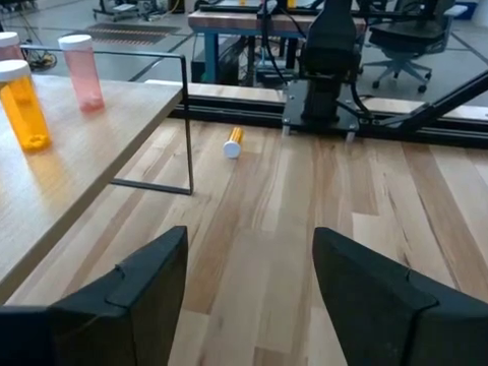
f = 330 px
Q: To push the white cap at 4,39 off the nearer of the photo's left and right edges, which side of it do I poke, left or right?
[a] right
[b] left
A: [a] right
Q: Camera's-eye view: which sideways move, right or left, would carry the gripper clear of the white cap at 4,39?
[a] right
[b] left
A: [a] right
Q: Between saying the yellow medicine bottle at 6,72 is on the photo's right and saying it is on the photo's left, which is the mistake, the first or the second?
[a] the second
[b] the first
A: [b] the first
